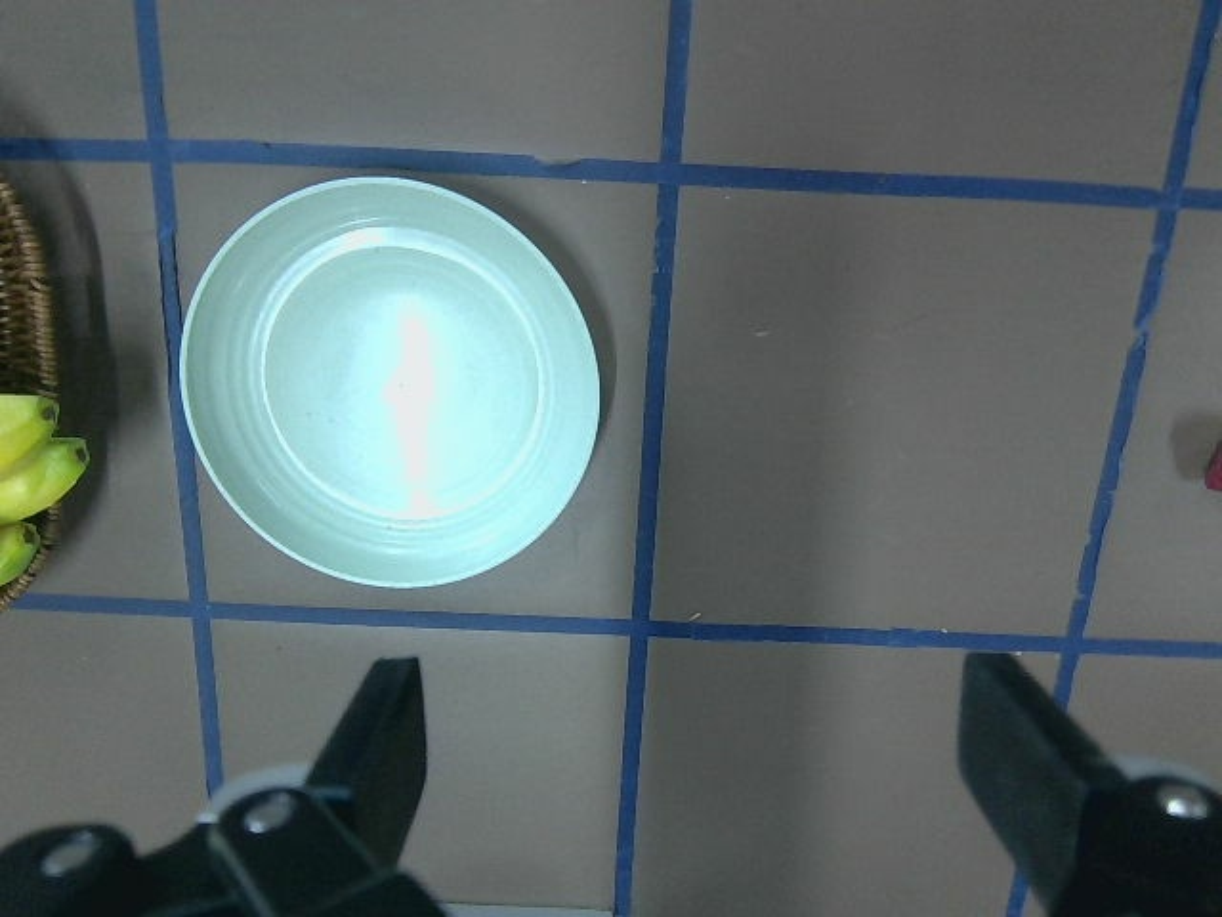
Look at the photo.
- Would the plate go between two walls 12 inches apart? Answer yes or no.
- yes
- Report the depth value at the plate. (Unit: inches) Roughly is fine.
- 17 inches
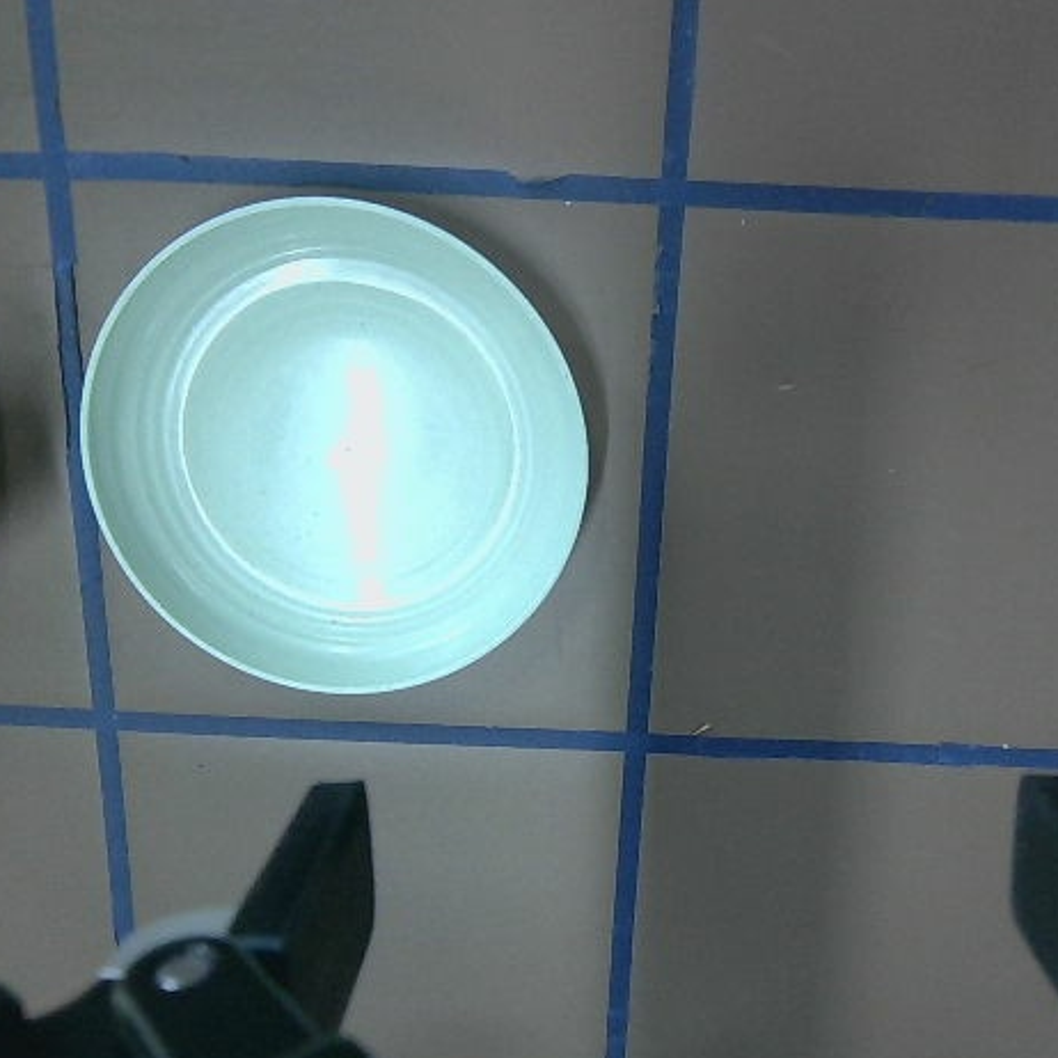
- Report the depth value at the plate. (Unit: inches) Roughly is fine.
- 17 inches
